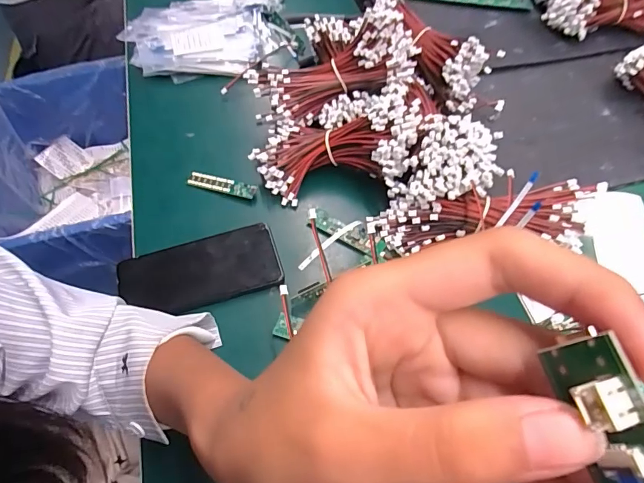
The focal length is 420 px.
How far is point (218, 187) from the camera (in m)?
0.458
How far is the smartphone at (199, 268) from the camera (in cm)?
41.0
